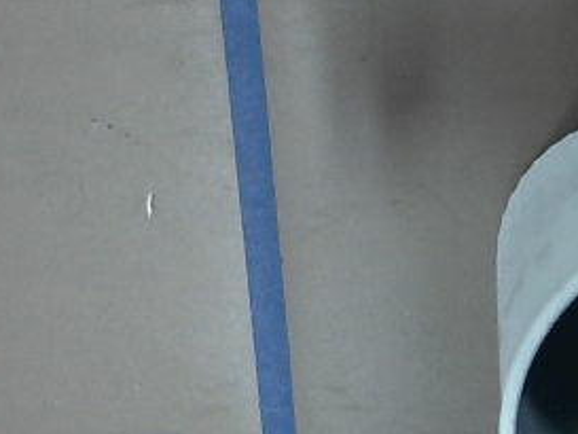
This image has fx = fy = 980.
Depth to the point at (272, 94), please. Tell me briefly.
Answer:
257 millimeters from the camera.
Find the distance between the point at (183, 367) and the camera. Answer in a sentence.
Answer:
It's 288 millimeters away.
Tell me the distance from the camera to the point at (562, 138). Tell me briefly.
Answer:
249 millimeters.
how far away is the point at (145, 278) from the camera in this shot
Tell me briefly.
Answer:
Roughly 281 millimeters from the viewpoint.
Estimate how far from the lens the point at (181, 255) is. Answer in a sentence.
Answer:
That's 277 millimeters.
distance the point at (181, 255) and the point at (170, 49)
Tell me briefly.
Answer:
Around 57 millimeters, point to point.
